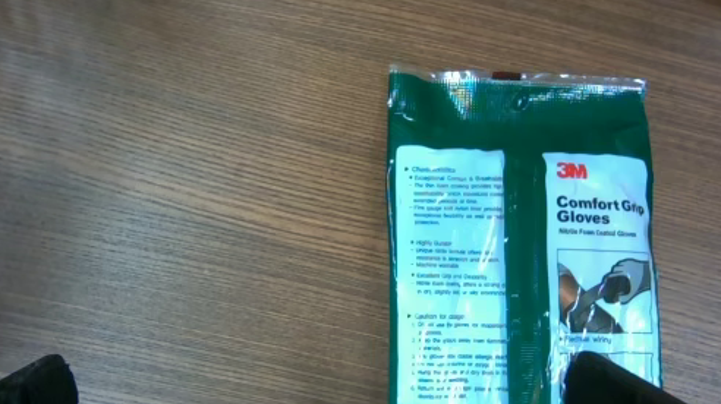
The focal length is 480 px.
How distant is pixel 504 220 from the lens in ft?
0.768

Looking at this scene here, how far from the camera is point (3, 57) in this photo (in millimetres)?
225

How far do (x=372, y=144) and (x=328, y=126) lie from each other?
24 millimetres

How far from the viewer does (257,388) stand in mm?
218

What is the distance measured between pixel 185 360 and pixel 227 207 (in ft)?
0.248

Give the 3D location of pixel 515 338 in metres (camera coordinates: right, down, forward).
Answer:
(0.071, 0.063, 0.223)

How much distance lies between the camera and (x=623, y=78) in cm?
26.5

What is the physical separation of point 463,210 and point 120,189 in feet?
0.548

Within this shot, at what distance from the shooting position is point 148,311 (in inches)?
8.55

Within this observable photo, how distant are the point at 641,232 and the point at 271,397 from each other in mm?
196

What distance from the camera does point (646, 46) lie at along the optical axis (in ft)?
0.886

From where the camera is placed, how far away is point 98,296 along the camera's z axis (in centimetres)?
21.5

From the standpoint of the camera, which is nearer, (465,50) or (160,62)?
(160,62)

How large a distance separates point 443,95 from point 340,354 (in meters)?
0.139

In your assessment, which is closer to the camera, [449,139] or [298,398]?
[298,398]

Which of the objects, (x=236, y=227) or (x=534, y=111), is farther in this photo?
(x=534, y=111)

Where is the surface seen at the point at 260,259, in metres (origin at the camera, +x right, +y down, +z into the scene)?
(-0.049, 0.028, 0.227)

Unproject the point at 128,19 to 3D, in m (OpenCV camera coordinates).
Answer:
(-0.119, -0.094, 0.236)

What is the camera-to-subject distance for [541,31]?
0.866 feet

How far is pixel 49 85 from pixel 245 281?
0.458 ft

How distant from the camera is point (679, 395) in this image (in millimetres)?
244
